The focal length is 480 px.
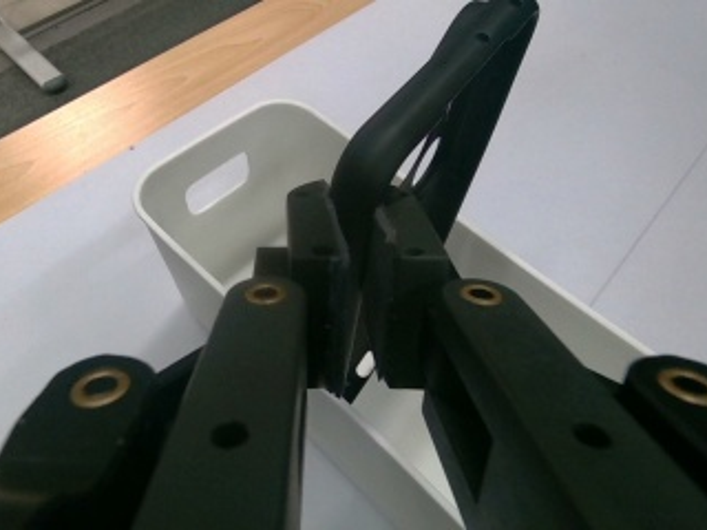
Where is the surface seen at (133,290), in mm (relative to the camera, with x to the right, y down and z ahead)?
(-130, 15, 272)

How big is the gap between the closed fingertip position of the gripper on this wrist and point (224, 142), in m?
0.140

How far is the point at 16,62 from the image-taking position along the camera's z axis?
4.283 feet

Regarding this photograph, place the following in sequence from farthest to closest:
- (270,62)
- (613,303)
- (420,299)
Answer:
1. (270,62)
2. (613,303)
3. (420,299)

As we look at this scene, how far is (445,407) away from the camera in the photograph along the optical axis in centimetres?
8.4

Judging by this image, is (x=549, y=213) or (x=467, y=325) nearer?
(x=467, y=325)

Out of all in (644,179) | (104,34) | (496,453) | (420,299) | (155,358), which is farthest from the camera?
(104,34)

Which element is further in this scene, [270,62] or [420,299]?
[270,62]

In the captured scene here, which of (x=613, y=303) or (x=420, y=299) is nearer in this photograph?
(x=420, y=299)

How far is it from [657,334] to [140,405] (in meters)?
0.310

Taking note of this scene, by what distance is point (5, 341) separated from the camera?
24.8 cm

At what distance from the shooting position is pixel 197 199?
0.309 meters

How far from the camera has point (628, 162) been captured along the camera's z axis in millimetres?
367

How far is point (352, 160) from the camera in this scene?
0.101 metres

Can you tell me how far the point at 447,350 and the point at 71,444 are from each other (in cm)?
5.5

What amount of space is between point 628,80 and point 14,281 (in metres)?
0.486

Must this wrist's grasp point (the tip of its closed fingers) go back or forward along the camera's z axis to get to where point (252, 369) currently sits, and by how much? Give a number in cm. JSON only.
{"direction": "back", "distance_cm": 4.4}

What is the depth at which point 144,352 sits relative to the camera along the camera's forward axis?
25.3 centimetres

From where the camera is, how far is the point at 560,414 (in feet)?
0.192

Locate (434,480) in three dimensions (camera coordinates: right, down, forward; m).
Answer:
(0.038, 0.104, 0.234)

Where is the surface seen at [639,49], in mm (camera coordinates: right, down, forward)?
(252, -191, 444)

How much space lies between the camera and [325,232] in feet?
0.311

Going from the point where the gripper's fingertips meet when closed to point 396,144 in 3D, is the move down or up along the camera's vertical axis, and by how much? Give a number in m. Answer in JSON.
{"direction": "up", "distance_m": 0.021}

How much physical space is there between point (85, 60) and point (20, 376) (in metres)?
1.464

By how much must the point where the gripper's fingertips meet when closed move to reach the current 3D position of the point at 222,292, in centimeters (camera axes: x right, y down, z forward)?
(-4.5, 1.5, 6.8)

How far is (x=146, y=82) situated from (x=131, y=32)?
4.354 ft

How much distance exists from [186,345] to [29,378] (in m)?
0.083
